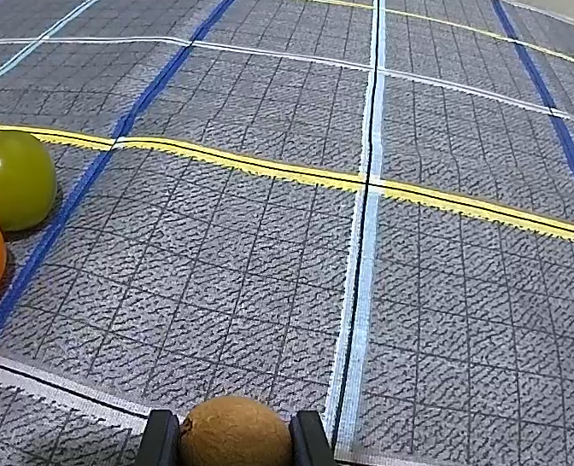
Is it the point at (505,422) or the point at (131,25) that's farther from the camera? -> the point at (131,25)
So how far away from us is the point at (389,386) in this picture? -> approx. 13.8 centimetres
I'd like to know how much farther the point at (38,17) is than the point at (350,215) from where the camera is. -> approx. 13.7 centimetres
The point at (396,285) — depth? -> approx. 16.4 centimetres
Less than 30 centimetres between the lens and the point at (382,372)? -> yes
